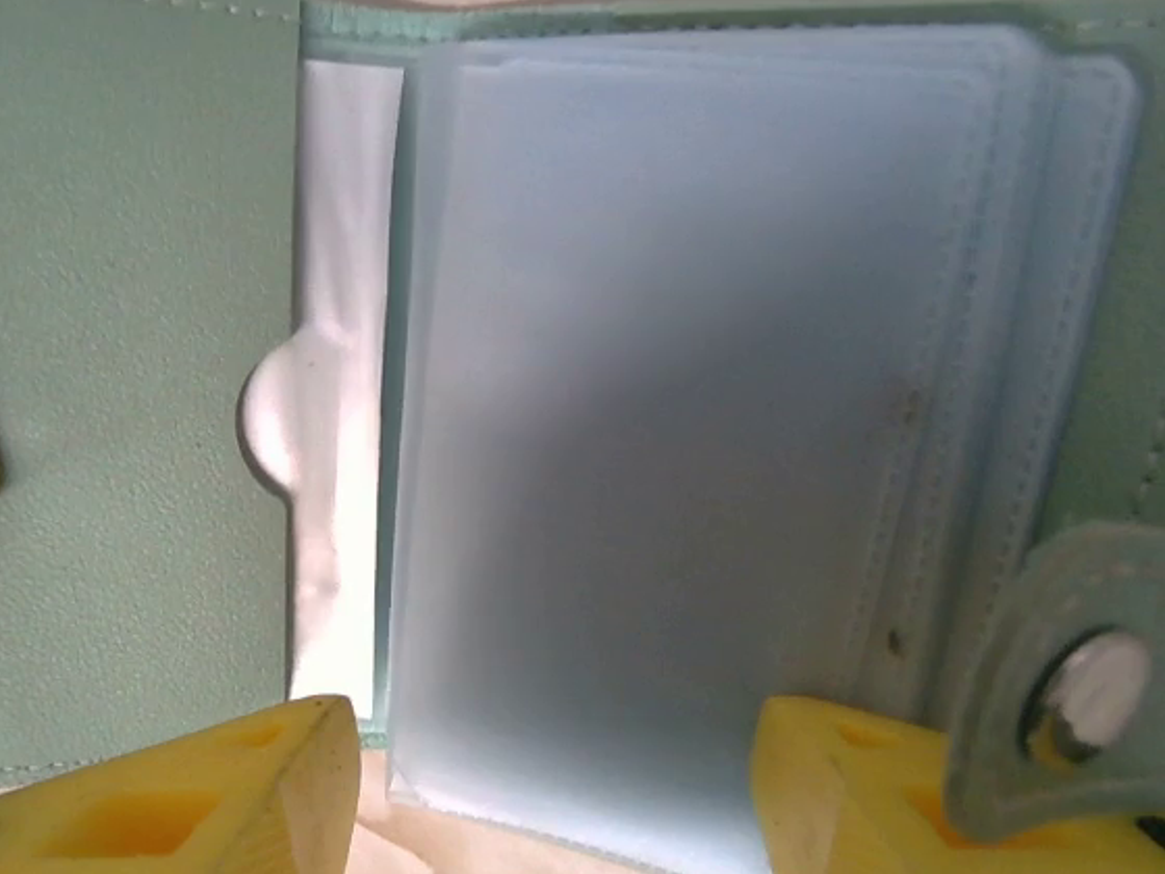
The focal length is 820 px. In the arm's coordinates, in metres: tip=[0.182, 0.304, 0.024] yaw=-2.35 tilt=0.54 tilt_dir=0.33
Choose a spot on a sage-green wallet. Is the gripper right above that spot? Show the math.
Sage-green wallet: at (96, 123)
Spot straight below the gripper: (573, 722)
Error right in the image ≈ -0.058 m
Error up in the image ≈ 0.070 m
Image right, in the arm's axes = (cos(yaw), sin(yaw)) = (cos(-2.35), sin(-2.35)) = (-0.703, -0.711)
Image up, in the arm's axes = (-sin(yaw), cos(yaw)) = (0.711, -0.703)
Move = error right × image right + error up × image up = -0.058 × (-0.703, -0.711) + 0.070 × (0.711, -0.703) = (0.091, -0.008) m
Target = tip + move = (0.182, 0.304) + (0.091, -0.008) = (0.273, 0.296) m
Distance to move = √(0.091² + (-0.008)²) = 0.091 m
Lined up (within 0.02 m)? 0.091 ≥ 0.02, so no
